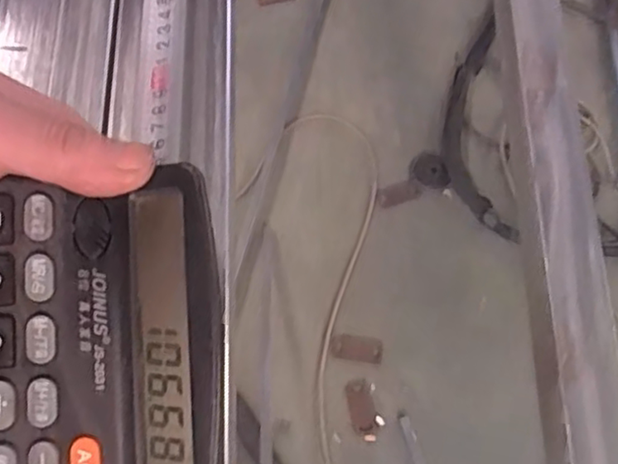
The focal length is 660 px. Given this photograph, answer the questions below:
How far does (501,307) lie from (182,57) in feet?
3.16

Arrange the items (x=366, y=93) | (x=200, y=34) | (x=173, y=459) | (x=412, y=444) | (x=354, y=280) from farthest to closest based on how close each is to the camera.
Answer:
(x=366, y=93) → (x=354, y=280) → (x=412, y=444) → (x=200, y=34) → (x=173, y=459)

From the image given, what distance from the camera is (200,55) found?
13.57 inches

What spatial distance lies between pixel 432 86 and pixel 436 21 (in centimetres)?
20.0

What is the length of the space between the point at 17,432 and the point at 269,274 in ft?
3.38

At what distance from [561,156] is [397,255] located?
788 mm

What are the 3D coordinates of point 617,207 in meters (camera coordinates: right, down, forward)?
(0.608, -0.048, 1.301)

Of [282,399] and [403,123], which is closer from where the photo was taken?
[282,399]

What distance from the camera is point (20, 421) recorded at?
22.8 cm

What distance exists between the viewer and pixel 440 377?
115.1 cm

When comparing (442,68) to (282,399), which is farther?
(442,68)

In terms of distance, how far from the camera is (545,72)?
482mm

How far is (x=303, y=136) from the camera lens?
135.4 cm

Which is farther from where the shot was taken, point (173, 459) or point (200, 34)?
point (200, 34)

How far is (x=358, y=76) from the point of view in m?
1.47

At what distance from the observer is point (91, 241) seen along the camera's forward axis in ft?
0.78

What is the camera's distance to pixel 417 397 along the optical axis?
1.14 metres

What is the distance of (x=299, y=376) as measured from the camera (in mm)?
1177

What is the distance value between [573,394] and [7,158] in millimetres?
349

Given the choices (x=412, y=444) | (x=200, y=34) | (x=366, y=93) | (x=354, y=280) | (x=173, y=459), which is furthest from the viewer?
(x=366, y=93)

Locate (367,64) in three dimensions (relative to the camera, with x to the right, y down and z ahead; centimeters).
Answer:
(13.2, -37.7, 149.0)

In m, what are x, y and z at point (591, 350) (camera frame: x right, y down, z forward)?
(0.181, 0.076, 0.424)

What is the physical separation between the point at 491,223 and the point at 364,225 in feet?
0.79
